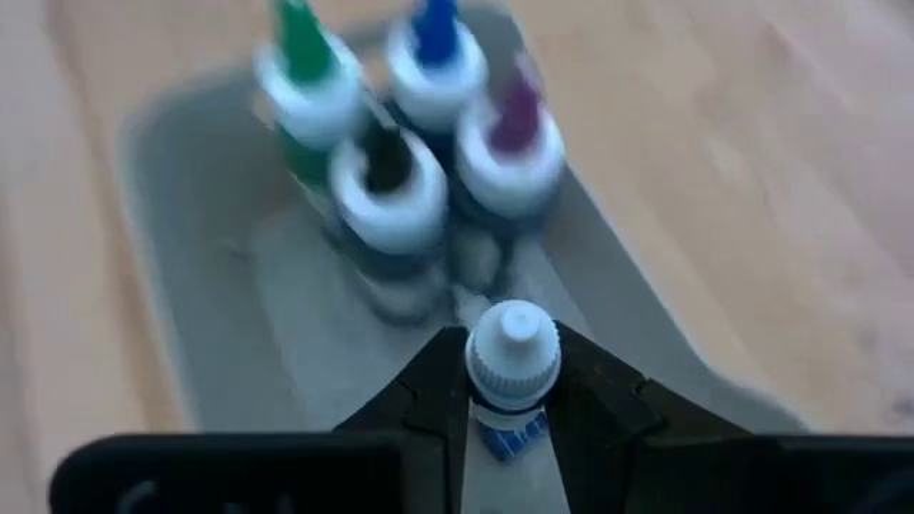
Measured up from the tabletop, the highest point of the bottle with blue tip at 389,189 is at 0.105 m.
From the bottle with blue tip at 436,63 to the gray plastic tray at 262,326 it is 0.130 m.
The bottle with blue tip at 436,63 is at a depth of 0.126 m.
